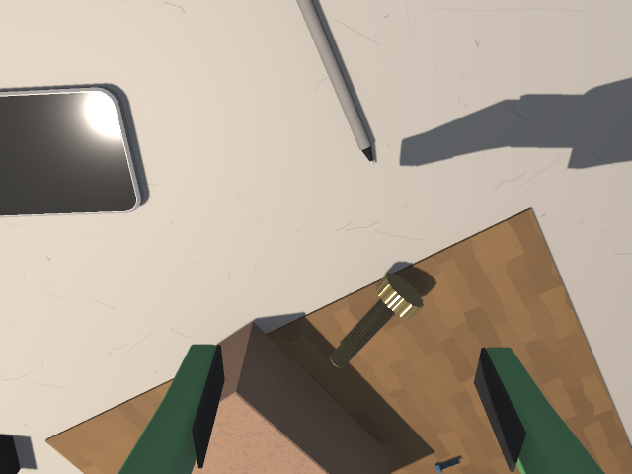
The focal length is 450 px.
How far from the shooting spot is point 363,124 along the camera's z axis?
23.9cm

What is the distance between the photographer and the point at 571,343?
303 mm

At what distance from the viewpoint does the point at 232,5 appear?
0.719 ft

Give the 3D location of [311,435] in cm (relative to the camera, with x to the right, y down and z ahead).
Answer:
(-0.3, 12.3, 27.8)

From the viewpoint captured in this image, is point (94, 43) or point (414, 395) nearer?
point (94, 43)

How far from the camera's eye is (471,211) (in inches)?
10.41

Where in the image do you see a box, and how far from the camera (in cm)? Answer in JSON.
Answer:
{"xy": [281, 418], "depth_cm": 26.4}

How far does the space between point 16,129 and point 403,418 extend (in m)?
0.312

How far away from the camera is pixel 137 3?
0.220 metres

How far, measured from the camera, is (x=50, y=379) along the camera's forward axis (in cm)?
33.0

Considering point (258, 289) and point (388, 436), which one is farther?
point (388, 436)

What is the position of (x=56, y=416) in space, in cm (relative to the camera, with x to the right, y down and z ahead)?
(-20.0, 13.8, 34.7)

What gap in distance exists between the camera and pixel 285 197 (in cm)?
26.3

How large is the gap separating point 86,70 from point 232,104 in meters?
0.077

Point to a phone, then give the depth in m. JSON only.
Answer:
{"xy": [66, 153], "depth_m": 0.246}

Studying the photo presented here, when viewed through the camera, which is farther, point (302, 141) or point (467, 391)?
point (467, 391)

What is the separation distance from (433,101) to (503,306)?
0.464 feet

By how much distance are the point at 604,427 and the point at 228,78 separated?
1.180ft

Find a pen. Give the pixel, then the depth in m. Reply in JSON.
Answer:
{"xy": [336, 76], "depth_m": 0.226}

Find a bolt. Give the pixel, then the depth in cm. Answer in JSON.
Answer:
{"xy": [394, 301], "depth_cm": 25.8}

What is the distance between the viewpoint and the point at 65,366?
32.4 centimetres
